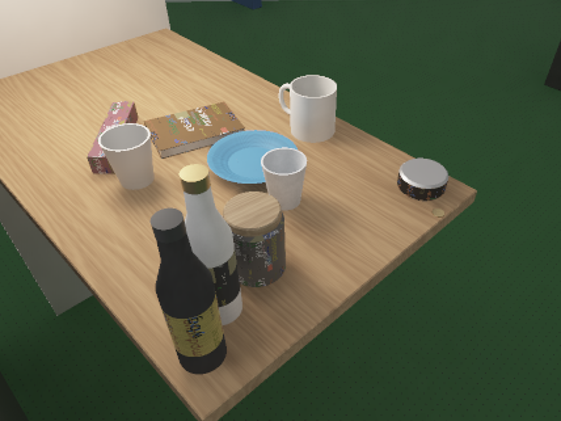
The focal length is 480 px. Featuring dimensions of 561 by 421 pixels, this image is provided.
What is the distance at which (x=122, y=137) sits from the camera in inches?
33.64

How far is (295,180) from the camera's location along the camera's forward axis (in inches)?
29.69

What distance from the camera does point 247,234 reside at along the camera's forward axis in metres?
0.61

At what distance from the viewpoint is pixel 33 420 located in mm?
1366

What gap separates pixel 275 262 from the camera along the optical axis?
25.89 inches

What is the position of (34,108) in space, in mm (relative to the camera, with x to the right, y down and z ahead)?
(-526, -219, 1073)

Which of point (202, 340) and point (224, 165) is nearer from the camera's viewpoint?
point (202, 340)

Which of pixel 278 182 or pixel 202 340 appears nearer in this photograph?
pixel 202 340

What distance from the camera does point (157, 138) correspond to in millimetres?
940

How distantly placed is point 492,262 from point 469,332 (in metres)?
0.34

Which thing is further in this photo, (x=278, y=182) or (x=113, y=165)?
(x=113, y=165)

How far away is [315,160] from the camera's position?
0.91 m

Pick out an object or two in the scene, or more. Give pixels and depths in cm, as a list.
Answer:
- cup (287,182): 75.2 cm
- jar (257,238): 61.5 cm
- bottle (211,240): 53.9 cm

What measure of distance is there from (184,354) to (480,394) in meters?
1.12

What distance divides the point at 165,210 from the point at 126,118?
0.56 m

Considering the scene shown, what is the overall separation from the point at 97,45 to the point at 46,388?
98.5cm

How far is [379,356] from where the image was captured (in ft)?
4.80

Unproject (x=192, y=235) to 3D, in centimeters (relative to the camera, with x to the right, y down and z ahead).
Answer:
(-9.8, 2.8, 53.8)
